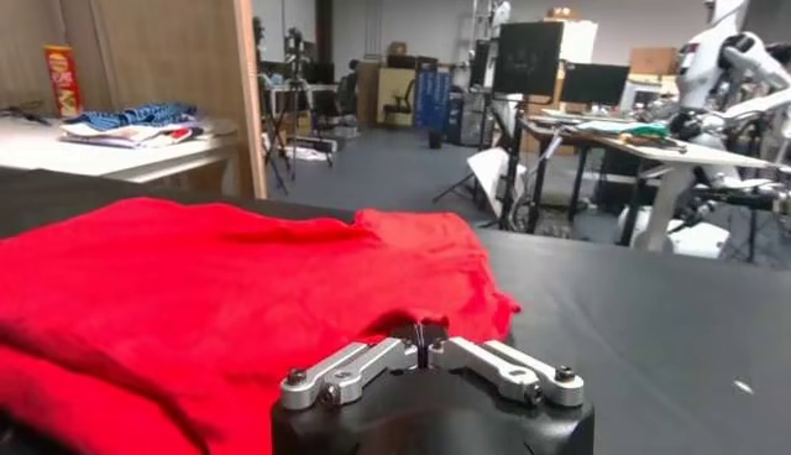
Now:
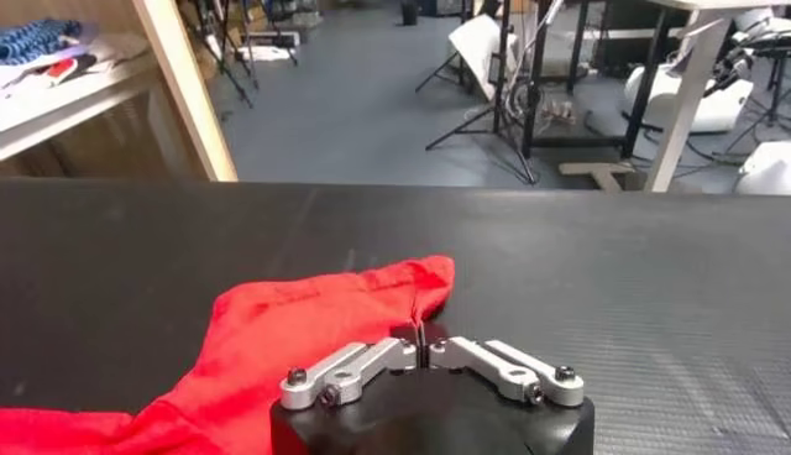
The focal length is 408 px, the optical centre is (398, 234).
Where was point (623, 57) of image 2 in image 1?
[620, 198]
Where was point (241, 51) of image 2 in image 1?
[286, 149]
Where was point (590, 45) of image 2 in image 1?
[590, 184]
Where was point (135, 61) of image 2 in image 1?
[226, 137]
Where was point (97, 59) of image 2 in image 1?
[203, 131]
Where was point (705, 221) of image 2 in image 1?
[593, 254]
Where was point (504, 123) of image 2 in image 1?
hidden
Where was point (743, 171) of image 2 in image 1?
hidden
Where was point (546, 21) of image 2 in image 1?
[546, 156]
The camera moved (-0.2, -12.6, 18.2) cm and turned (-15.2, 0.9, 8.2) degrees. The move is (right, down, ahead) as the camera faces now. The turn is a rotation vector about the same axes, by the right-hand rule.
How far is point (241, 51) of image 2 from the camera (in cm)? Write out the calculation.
In image 1: (286, 149)
Lens distortion: small
Without the rotation = (286, 149) rotated by (15.2, -0.9, -8.2) degrees = (248, 46)
Parallax in x = 248 − 241 = 7 px, too small to triangulate
Depth ≈ 393.0 cm
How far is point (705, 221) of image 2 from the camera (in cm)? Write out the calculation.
In image 1: (593, 254)
Lens distortion: small
Without the rotation = (593, 254) rotated by (15.2, -0.9, -8.2) degrees = (584, 116)
Parallax in x = 584 − 705 = -121 px
Pixels from centre = 584 − 398 = 186 px
Depth = (focal length × move right − pixels from centre × move ahead) ÷ parallax = (408 × (-0.2) − 186 × 18.2) ÷ (-121) = (-81.6 − 3385.2) ÷ (-121) = -3466.8 ÷ (-121) = 28.7 cm
